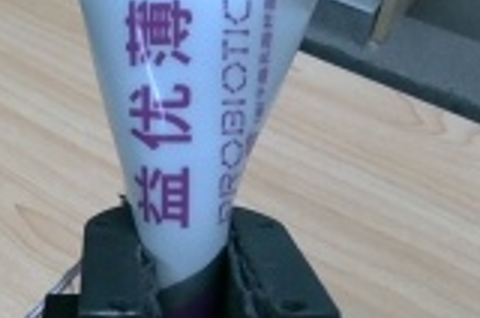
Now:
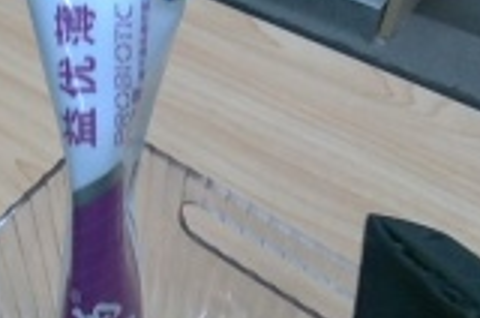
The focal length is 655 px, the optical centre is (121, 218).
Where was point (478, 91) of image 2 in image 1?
[474, 95]
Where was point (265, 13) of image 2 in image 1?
hidden
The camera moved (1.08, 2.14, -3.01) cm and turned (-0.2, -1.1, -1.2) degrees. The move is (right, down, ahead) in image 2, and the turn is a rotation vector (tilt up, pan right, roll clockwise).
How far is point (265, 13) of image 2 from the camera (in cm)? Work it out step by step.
In image 1: hidden, so can't triangulate
Depth by eye ≈ 136.9 cm
